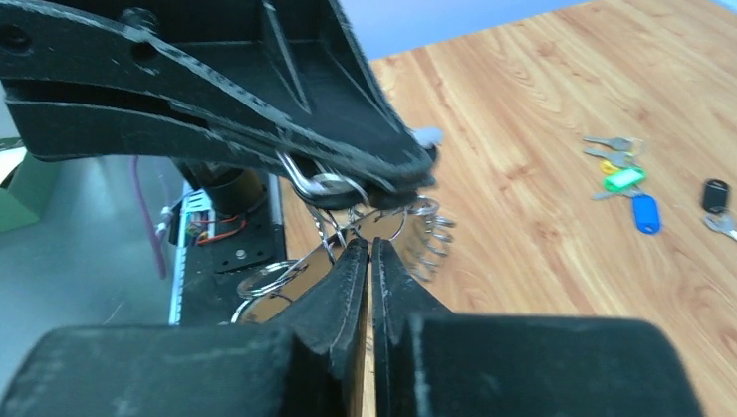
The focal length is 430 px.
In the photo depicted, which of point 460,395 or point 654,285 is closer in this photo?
point 460,395

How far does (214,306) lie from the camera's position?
45.0 centimetres

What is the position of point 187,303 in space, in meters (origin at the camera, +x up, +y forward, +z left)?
(-0.101, 0.459, 0.193)

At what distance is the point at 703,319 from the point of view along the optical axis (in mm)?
361

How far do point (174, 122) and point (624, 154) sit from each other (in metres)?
0.501

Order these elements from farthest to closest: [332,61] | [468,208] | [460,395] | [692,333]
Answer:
[468,208] → [692,333] → [332,61] → [460,395]

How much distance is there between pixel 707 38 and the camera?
594 millimetres

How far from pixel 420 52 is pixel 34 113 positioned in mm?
646

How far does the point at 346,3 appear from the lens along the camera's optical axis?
2.205 feet

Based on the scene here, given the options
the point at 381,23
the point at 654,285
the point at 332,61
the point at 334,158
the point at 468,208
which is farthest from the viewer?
the point at 381,23

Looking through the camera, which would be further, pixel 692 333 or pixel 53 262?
pixel 53 262

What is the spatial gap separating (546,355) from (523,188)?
0.481m

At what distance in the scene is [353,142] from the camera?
0.371ft

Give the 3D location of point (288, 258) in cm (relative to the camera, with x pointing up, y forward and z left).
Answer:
(-5.5, 48.0, 8.9)

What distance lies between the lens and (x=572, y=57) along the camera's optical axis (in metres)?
0.619

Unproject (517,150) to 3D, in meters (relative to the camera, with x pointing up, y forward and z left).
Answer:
(0.071, 0.521, -0.183)

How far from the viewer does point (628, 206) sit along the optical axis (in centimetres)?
44.4

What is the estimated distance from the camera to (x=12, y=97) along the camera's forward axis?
120 millimetres

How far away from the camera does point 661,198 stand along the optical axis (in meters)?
0.442

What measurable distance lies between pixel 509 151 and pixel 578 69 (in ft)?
0.640

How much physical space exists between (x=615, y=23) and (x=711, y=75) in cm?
16.8

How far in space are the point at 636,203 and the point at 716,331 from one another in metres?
0.138

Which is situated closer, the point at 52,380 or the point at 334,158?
the point at 52,380
